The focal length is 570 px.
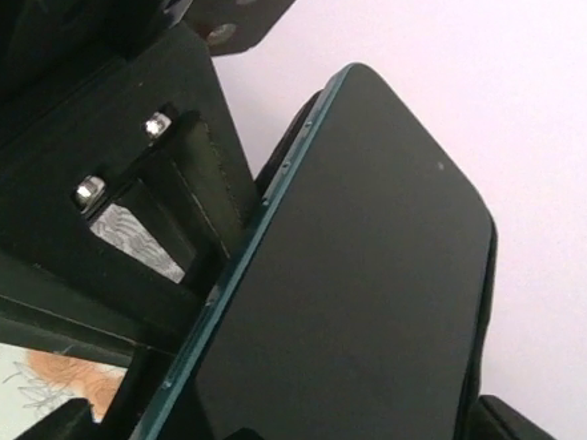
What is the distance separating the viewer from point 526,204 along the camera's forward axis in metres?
0.44

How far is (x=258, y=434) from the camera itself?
0.311ft

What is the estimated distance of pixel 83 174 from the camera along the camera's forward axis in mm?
95

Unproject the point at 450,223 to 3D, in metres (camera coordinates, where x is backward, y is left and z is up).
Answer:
(-0.162, -0.044, -0.001)

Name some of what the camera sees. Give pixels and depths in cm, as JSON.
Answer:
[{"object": "phone", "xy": [350, 321], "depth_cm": 12.0}]

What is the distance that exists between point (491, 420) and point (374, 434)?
37 mm

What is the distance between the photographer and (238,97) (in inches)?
22.10

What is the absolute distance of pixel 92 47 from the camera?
10.3 centimetres

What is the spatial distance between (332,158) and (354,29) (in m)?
0.37

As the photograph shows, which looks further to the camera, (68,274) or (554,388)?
(554,388)

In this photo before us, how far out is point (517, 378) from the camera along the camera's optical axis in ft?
1.63

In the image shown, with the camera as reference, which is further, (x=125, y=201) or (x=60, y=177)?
(x=125, y=201)

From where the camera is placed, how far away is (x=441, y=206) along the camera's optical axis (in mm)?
162

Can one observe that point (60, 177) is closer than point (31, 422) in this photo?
Yes

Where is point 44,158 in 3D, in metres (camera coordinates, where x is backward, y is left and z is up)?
(-0.090, 0.040, 0.010)

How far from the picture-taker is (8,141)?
87 millimetres

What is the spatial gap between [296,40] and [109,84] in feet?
1.40

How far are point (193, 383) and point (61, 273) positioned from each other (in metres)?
0.03
